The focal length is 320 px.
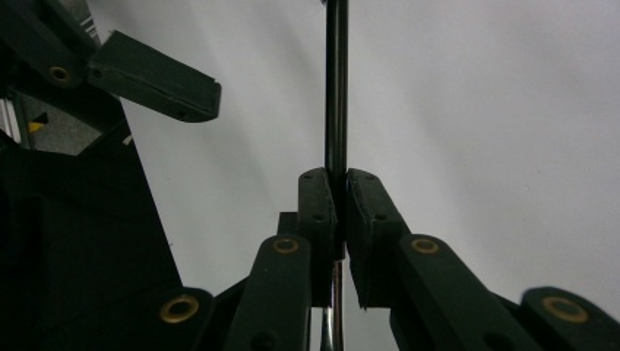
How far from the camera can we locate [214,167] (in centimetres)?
20.4

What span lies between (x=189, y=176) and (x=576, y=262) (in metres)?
0.216

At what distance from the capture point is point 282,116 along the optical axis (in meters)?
0.199

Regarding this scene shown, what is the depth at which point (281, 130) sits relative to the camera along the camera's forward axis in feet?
0.648

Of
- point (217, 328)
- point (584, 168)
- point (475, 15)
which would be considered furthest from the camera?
point (475, 15)

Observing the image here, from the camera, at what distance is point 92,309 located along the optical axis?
8.40 inches

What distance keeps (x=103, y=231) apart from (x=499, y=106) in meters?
0.275

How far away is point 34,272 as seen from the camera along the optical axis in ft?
0.710

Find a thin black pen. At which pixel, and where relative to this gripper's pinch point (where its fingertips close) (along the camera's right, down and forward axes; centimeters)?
(334, 88), offset (-0.2, -3.0, -2.7)

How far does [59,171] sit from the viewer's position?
257 mm

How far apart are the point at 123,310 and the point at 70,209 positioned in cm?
8.7

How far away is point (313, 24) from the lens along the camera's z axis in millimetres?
207

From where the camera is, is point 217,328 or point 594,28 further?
point 594,28

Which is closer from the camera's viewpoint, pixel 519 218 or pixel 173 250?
pixel 519 218

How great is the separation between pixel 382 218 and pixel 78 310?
0.764ft

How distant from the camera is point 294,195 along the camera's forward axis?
187mm

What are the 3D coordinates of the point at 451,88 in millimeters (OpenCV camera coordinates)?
(79, -49, 177)

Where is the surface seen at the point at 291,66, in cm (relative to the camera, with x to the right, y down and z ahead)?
(-1.1, -7.0, 20.4)
